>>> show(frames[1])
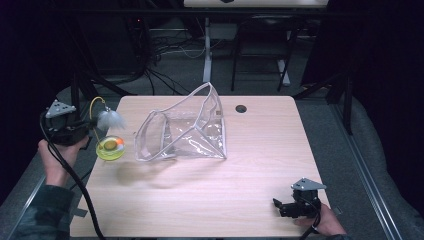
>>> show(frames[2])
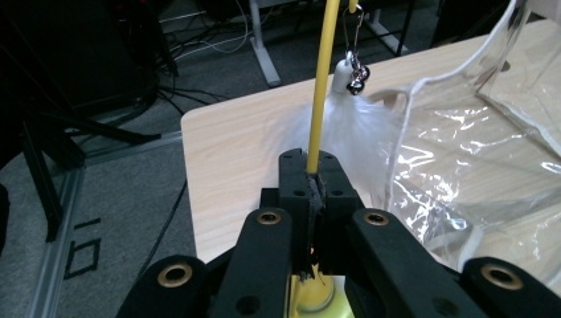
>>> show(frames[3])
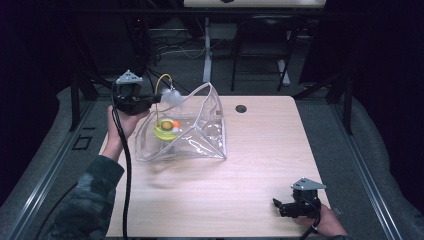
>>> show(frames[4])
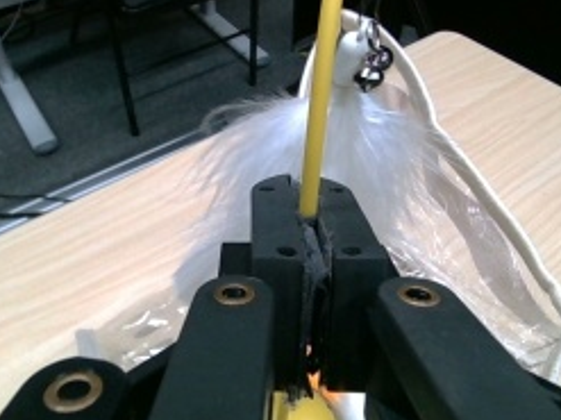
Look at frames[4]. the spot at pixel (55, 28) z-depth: 1.832 m
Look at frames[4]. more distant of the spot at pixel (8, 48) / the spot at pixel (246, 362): the spot at pixel (8, 48)
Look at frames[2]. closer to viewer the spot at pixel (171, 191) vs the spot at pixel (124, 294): the spot at pixel (124, 294)
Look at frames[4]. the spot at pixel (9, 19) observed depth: 1.759 m
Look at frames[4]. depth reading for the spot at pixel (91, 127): 1.470 m
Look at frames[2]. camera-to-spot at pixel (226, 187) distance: 0.385 m
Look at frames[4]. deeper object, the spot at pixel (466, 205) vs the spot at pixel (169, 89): the spot at pixel (169, 89)
